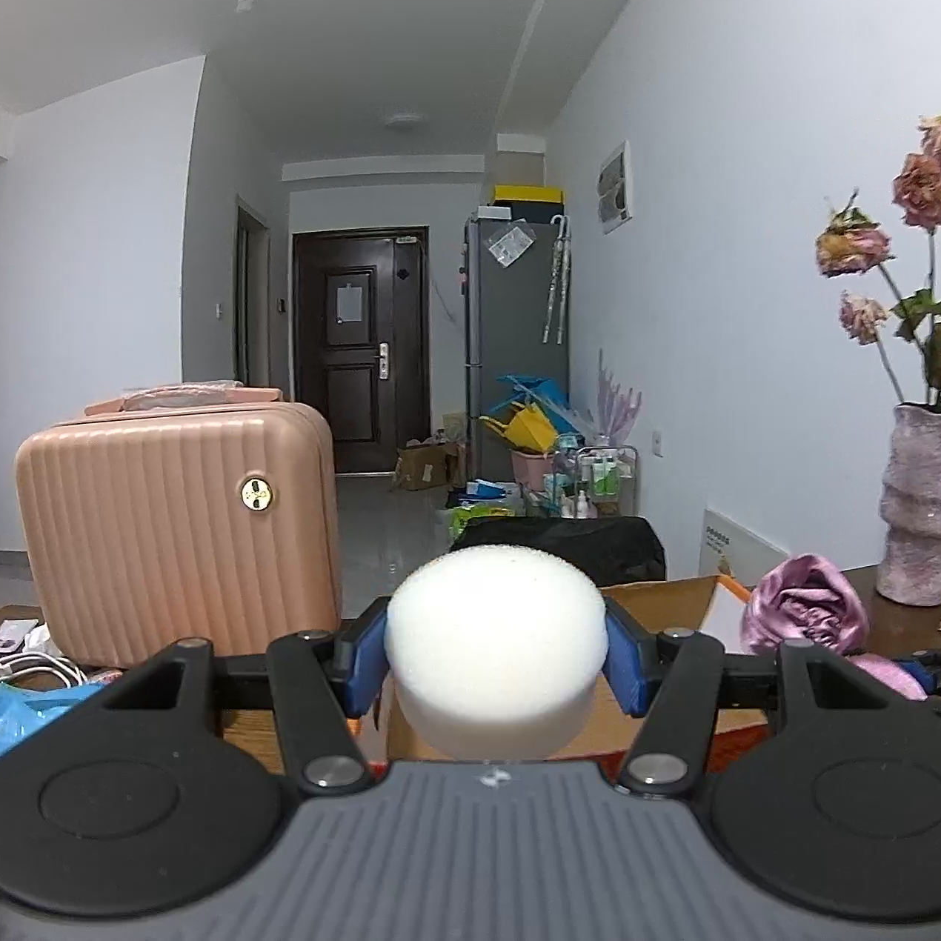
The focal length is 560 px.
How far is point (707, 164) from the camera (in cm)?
134.5
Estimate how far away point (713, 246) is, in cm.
139.1
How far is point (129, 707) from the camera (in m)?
0.071
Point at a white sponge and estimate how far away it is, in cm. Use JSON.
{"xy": [496, 645], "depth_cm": 11.9}
